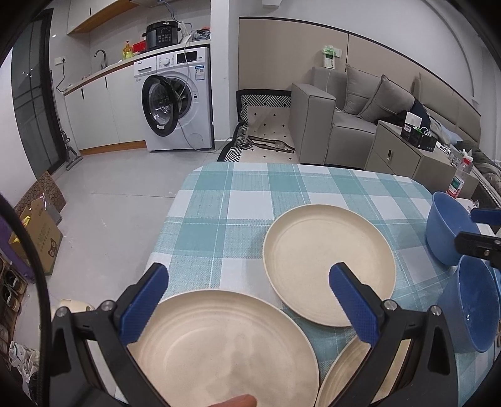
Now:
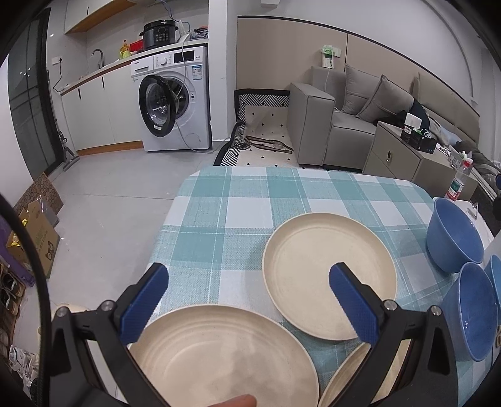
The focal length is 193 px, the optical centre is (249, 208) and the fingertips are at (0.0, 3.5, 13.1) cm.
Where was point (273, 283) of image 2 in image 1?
[273, 270]
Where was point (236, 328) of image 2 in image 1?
[236, 314]
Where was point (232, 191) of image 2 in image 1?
[234, 185]
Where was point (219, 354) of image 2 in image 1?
[219, 340]
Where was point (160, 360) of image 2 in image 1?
[159, 346]
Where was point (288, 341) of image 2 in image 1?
[288, 326]
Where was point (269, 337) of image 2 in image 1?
[269, 323]
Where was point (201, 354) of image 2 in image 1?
[201, 340]
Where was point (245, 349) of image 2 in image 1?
[245, 336]
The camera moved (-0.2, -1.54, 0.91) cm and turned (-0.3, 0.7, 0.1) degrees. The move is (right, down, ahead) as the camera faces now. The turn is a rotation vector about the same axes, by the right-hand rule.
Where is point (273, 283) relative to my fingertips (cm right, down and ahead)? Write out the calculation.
In image 1: (273, 270)
Lens distortion: too large to triangulate
Depth by eye ≈ 23.1 cm
Right of the camera ≈ 3.1 cm
Down from the camera ≈ 9.6 cm
Offset = (right, down, depth) − fingertips = (3.1, 9.6, 23.1) − (0.0, 3.5, 13.1) = (3.1, 6.1, 10.0) cm
Between the fingers? no
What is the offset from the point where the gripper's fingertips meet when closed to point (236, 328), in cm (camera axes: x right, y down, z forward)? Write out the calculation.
In image 1: (236, 314)
Lens distortion: too large to triangulate
Depth by eye ≈ 17.9 cm
Right of the camera ≈ -1.4 cm
Down from the camera ≈ 13.0 cm
Offset = (right, down, depth) − fingertips = (-1.4, 13.0, 17.9) − (0.0, 3.5, 13.1) = (-1.4, 9.5, 4.8) cm
Between the fingers? no
